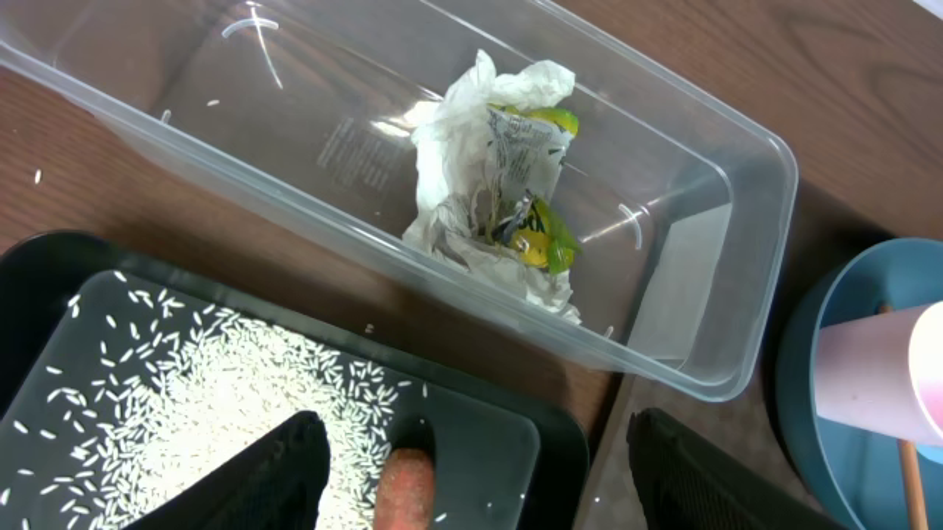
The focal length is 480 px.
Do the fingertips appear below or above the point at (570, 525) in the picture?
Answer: In the picture, the fingertips are above the point at (570, 525).
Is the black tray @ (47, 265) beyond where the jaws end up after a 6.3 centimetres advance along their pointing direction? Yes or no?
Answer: Yes
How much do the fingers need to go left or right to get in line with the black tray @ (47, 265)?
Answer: About 18.8 centimetres left, I think.
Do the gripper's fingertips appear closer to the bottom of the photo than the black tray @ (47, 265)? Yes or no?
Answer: Yes.
